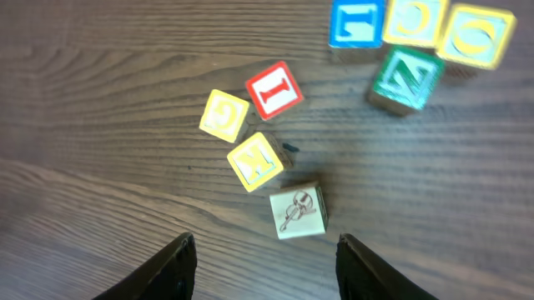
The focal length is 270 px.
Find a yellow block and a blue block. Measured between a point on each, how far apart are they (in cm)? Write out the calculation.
Yellow block: at (227, 107), depth ≈ 18.3 cm
Blue block: at (356, 19), depth ≈ 16.0 cm
Gap across the image ≈ 9.4 cm
Depth gap = 18.3 - 16.0 = 2.3 cm
Straight-line distance = √(gap across the image² + depth gap²) = √(9.4² + 2.3²) = 9.7 cm
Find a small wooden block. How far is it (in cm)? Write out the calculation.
Pixel: (297, 203)
Edge pixels: (294, 186), (304, 235)
Size in pixels = √((304 - 294)² + (235 - 186)²) = 50 px
Real size ≈ 3.1 cm
Depth = focal length × real size / size in pixels = 270 × 3.1 / 50 = 16.7 cm
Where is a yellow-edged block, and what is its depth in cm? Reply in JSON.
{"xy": [414, 17], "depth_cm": 15.0}
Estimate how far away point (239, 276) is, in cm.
21.0
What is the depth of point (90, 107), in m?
0.258
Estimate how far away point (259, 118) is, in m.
0.207
